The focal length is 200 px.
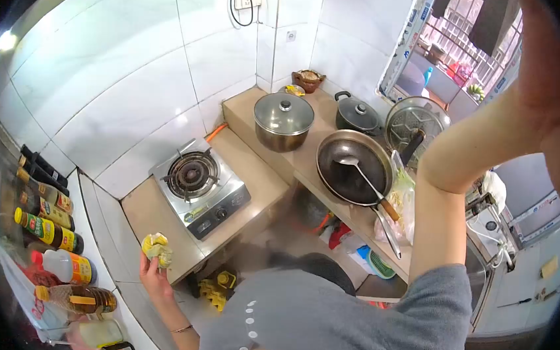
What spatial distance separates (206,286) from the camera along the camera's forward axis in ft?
3.173

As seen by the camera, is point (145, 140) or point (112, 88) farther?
point (145, 140)

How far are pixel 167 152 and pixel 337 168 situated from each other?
2.563 ft

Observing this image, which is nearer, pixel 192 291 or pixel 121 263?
pixel 121 263

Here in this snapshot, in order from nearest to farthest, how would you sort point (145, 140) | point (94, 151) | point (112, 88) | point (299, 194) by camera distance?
point (112, 88), point (94, 151), point (145, 140), point (299, 194)

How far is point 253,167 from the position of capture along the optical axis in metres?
0.915

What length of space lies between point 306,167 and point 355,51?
57.5 cm

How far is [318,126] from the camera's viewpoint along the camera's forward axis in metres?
0.908

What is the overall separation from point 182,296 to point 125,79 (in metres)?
0.877

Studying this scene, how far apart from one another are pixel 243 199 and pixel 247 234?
392 millimetres

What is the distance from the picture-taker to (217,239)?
77.0 centimetres

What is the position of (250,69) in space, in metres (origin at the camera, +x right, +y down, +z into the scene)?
(-0.143, -0.507, 0.872)

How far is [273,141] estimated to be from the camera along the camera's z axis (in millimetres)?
767

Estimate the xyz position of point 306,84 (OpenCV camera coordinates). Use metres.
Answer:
(0.135, -0.463, 0.955)

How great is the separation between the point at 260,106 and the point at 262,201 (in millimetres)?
397

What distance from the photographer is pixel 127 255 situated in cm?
52.7

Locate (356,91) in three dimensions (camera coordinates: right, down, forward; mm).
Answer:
(381, -412, 895)

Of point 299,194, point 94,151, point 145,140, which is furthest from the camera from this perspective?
point 299,194

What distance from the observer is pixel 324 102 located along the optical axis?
3.189ft

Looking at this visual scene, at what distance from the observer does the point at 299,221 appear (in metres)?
1.244

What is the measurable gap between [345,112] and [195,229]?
81.2cm

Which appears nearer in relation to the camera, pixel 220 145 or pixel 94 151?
pixel 94 151

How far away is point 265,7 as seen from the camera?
1.952 feet
